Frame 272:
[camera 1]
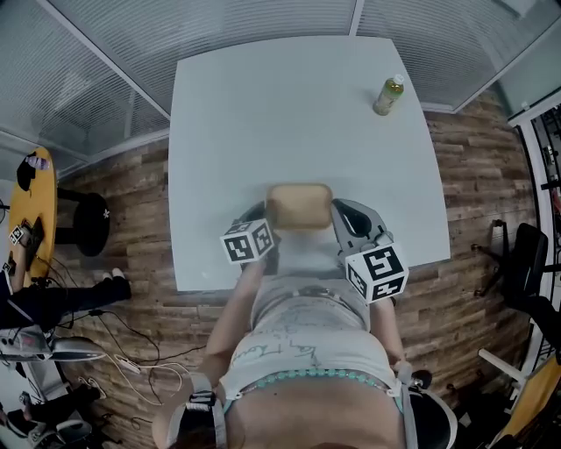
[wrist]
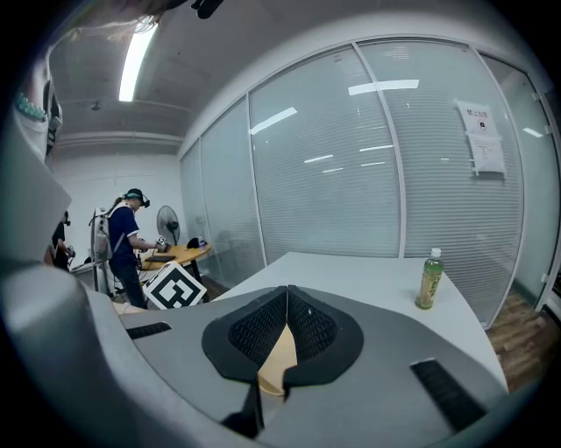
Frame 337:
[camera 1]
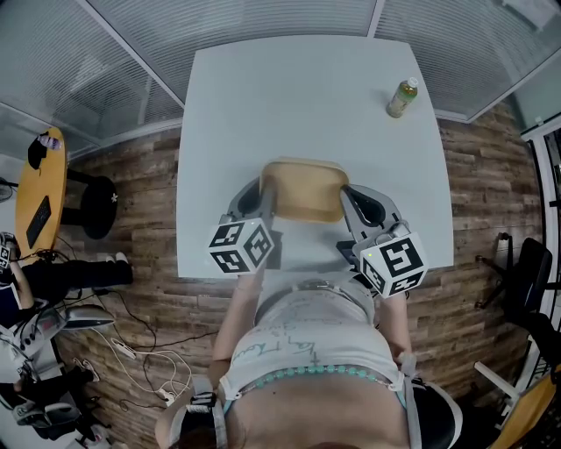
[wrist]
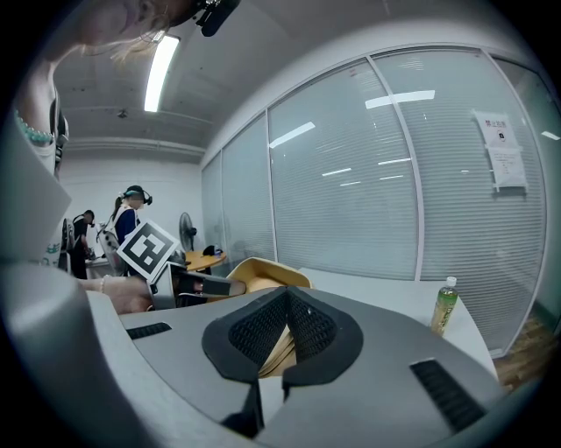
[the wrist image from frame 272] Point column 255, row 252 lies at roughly 1.296 meters from the camera.
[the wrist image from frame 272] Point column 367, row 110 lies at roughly 0.592 meters from the camera.
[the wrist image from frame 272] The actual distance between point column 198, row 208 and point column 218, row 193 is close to 0.699 meters.
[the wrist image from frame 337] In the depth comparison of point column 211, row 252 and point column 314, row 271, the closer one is point column 314, row 271.
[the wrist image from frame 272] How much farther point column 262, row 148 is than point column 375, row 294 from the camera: 0.625 meters.
